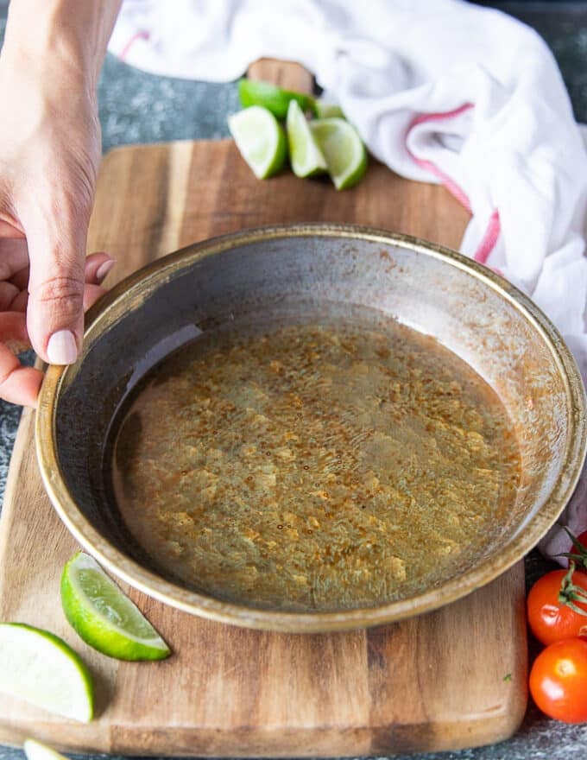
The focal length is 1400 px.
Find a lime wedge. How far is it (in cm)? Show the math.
Pixel: (106, 613)
Edges: (63, 568), (150, 659)
Size in the image = sqrt((150 - 63)^2 + (659 - 568)^2) = 126 px
Real size: about 5.0 cm
Depth = focal length * real size / size in the image = 1400 * 5.0 / 126 = 55.6 cm
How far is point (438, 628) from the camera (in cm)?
55.9
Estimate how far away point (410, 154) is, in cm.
74.8
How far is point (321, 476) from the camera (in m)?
0.601
